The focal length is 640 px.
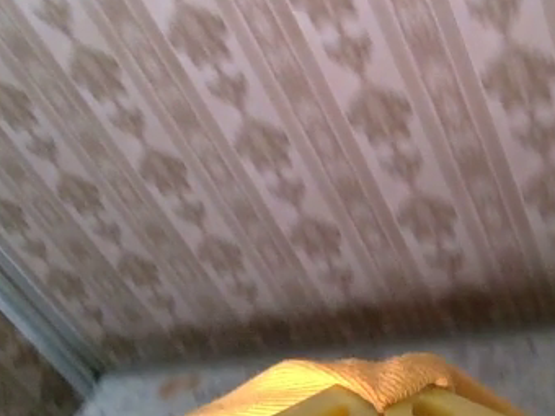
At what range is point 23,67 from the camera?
74.4cm

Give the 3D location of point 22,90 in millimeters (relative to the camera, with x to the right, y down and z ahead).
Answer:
(-289, -136, 768)

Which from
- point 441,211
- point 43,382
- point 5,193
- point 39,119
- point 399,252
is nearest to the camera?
point 441,211

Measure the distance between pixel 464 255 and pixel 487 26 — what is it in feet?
0.89

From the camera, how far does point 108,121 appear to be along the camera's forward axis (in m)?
0.75

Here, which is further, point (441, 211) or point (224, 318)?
point (224, 318)

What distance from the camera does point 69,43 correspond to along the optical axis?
700 mm

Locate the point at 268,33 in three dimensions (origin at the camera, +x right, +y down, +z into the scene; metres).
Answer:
(-0.008, -0.167, 0.608)

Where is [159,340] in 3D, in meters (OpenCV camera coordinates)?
(-0.173, 0.196, 1.002)

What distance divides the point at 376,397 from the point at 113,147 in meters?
0.73

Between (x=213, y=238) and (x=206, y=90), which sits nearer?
(x=206, y=90)

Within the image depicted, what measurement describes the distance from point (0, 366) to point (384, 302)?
57.1cm

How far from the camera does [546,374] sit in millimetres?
639

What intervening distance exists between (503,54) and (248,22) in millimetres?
241

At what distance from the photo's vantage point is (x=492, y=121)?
58.3cm

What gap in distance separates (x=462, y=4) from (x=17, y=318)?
803mm

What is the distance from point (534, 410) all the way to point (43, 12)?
2.110ft

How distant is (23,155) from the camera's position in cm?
83.8

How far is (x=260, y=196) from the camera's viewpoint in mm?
747

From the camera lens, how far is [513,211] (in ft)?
2.09

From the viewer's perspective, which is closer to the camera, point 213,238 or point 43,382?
point 213,238

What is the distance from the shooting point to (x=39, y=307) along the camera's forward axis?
3.369ft

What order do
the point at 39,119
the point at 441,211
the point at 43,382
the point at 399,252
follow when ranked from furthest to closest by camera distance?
1. the point at 43,382
2. the point at 39,119
3. the point at 399,252
4. the point at 441,211
